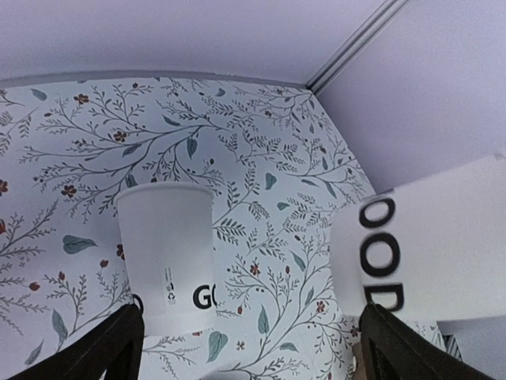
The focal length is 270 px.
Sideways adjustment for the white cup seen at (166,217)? 5.8 centimeters to the left
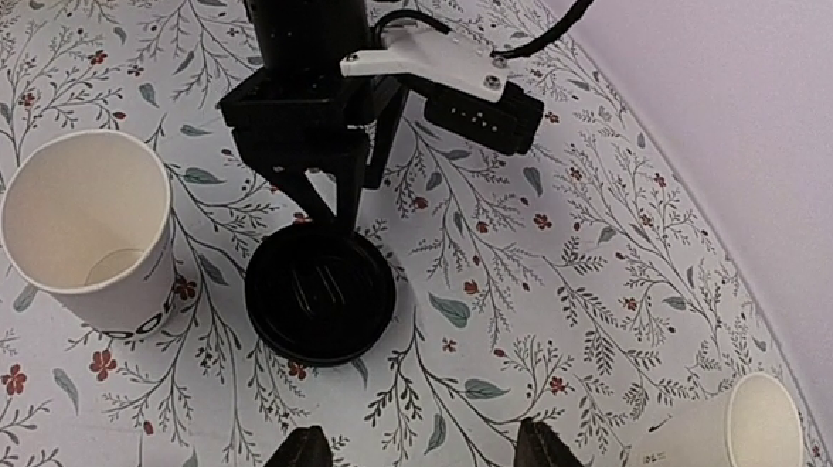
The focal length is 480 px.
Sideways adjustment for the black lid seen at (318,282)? 6.0 centimeters to the left
